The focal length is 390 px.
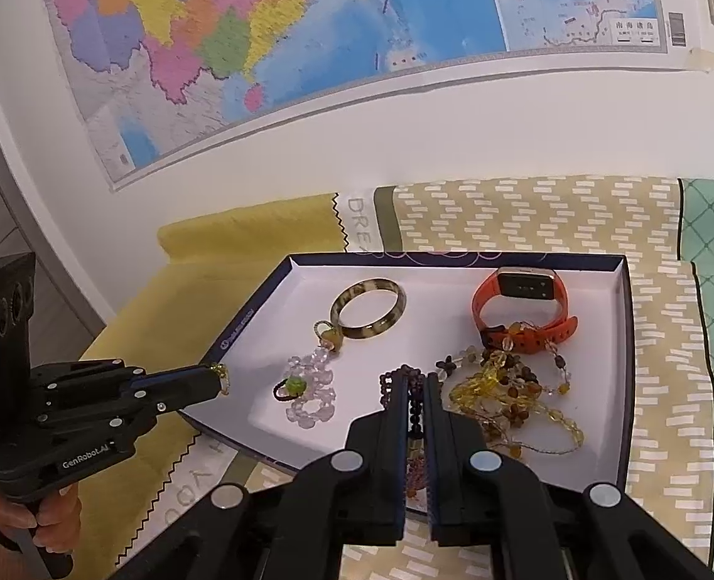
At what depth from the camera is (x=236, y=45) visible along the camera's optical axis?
354 mm

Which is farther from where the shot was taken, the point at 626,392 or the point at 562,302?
the point at 562,302

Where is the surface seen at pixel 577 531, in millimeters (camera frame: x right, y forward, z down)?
(42, 57, 49)

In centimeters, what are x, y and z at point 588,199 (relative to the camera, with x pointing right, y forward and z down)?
(19.2, 27.6, -7.8)

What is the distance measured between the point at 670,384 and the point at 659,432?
0.102 ft

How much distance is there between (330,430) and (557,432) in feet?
0.454

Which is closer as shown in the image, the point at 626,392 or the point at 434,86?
the point at 626,392

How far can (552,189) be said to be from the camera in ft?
0.953

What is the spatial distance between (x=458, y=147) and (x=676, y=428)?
0.291 m

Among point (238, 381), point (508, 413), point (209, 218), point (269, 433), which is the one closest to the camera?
point (508, 413)

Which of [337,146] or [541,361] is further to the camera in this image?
[337,146]

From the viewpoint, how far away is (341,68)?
0.329 meters

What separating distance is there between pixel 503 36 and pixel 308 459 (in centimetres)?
34.2

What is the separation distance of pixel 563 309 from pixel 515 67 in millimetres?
199

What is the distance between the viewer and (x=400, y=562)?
6.24 inches

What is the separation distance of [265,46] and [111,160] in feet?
1.629

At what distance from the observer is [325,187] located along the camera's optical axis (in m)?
0.437

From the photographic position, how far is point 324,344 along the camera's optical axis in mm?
279

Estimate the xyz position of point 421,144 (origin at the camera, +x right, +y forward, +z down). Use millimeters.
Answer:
(59, 346, -140)

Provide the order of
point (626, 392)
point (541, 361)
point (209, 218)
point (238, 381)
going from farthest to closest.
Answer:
point (209, 218), point (238, 381), point (541, 361), point (626, 392)

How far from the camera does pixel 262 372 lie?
304mm

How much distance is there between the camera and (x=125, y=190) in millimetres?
674

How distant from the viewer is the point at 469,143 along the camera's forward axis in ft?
1.061
